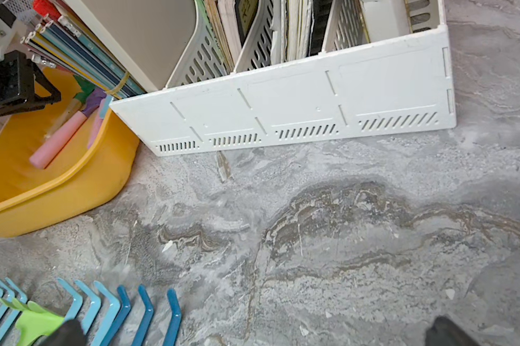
Tapping the yellow storage box at (17, 198) on its left edge sends it which way, toward the centre or away from the centre of the image?
=> Toward the centre
Is it false that the white file organizer at (376, 88) sits right of the photo's centre?
=> No
